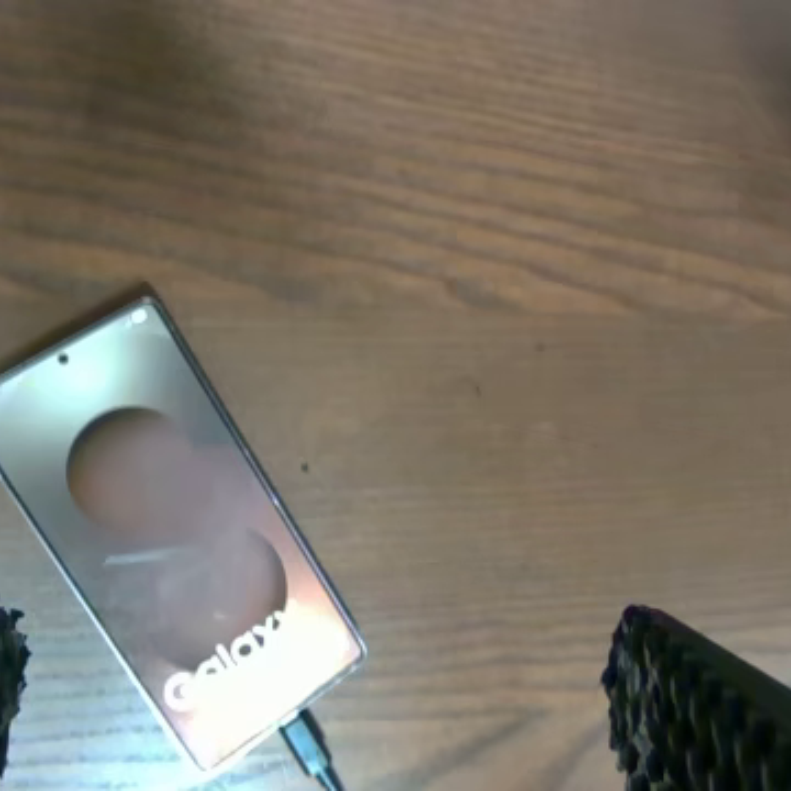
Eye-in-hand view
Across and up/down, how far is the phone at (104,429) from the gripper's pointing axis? Left: 78 mm, down: 52 mm
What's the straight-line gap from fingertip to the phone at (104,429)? Roughly 181 mm
